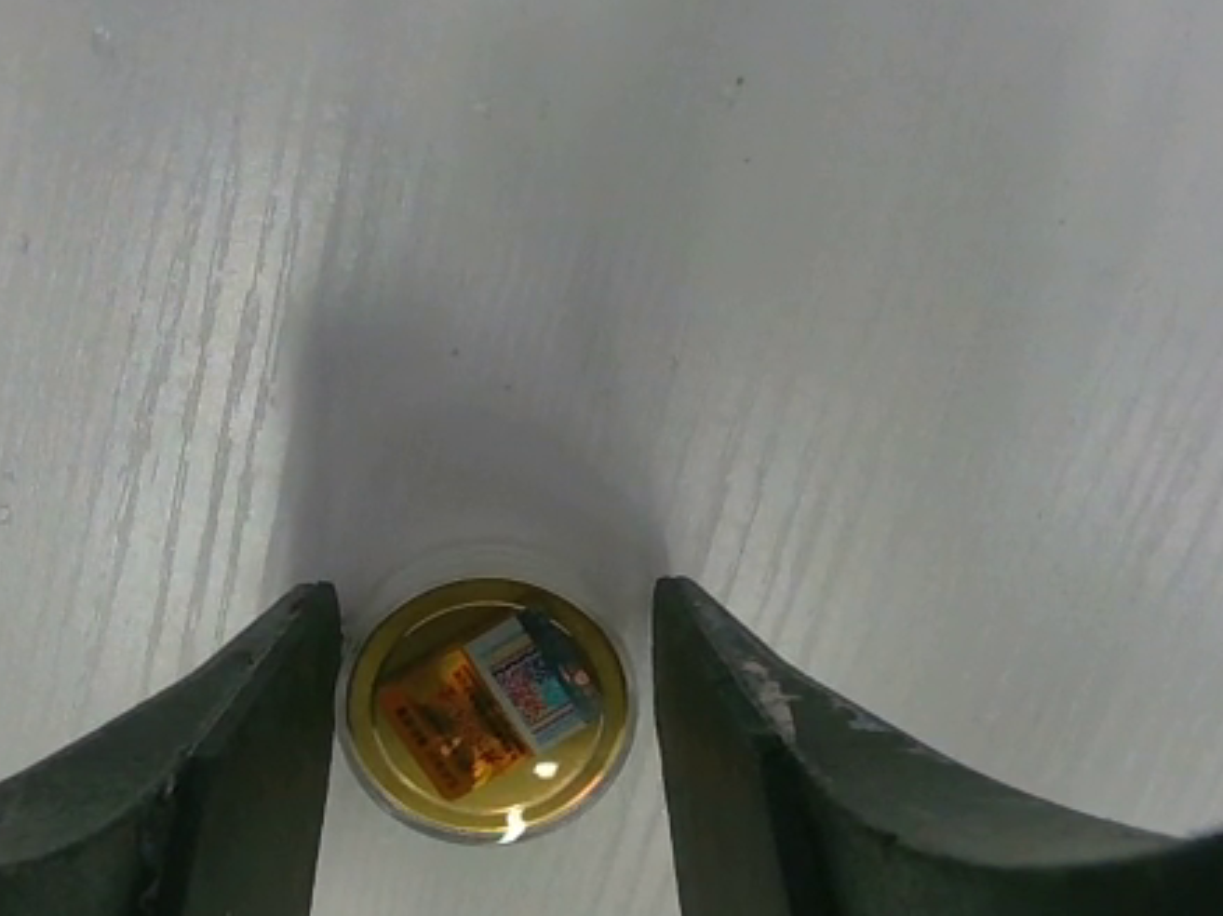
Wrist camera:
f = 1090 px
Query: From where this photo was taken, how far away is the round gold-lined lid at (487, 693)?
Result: Its depth is about 144 mm.
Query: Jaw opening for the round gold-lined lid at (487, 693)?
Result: roughly 37 mm
